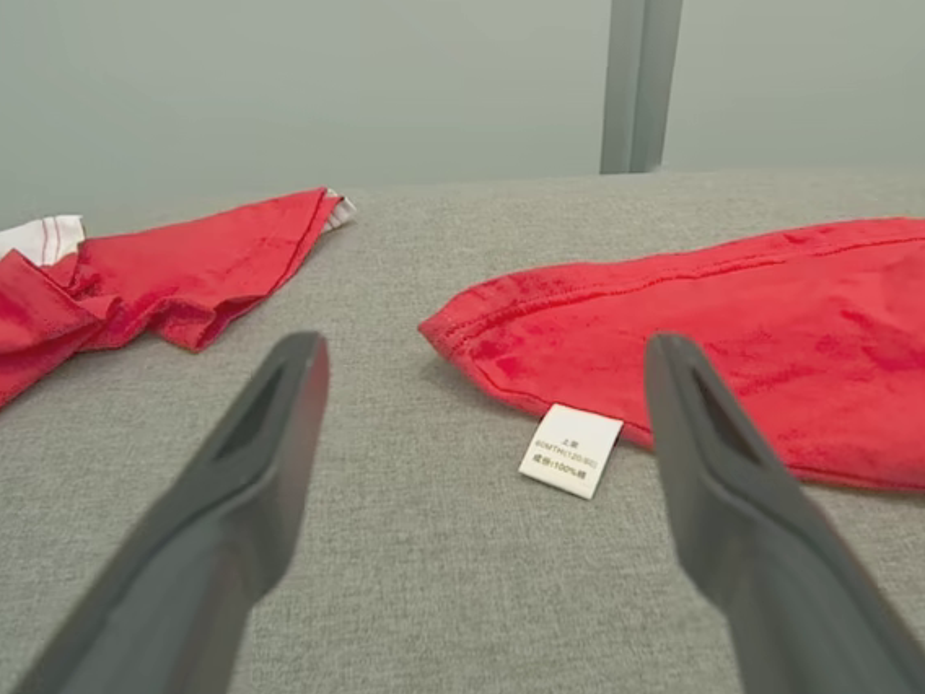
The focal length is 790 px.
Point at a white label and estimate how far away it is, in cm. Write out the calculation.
Pixel: (572, 440)
Edges: (554, 485), (584, 413)
Span in pixels = √((584 − 554)² + (485 − 413)²) = 78 px
True span ≈ 2.8 cm
Distance from the camera = focal length × true span ÷ span in pixels = 790 × 2.8 ÷ 78 = 28.4 cm
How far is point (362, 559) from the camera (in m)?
0.240
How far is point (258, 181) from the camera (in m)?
0.795
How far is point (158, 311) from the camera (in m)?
0.332
